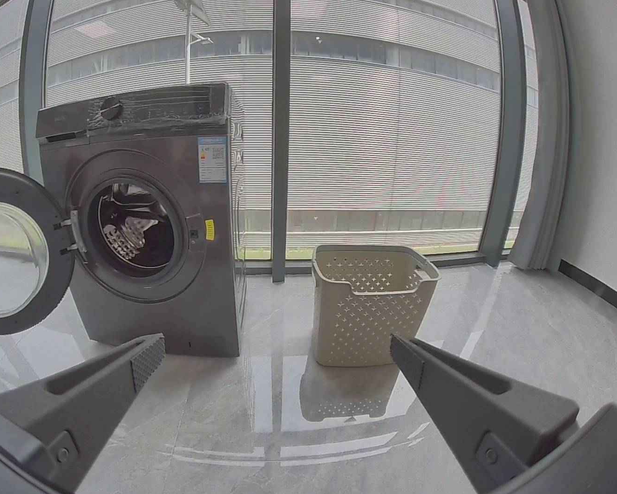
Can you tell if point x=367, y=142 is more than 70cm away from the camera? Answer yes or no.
Yes

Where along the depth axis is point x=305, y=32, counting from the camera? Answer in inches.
33.2in

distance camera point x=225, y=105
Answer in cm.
46.0cm

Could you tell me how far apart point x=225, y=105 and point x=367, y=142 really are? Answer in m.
0.862m

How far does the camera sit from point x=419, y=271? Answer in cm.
82.8cm

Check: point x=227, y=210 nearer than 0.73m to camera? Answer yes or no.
Yes

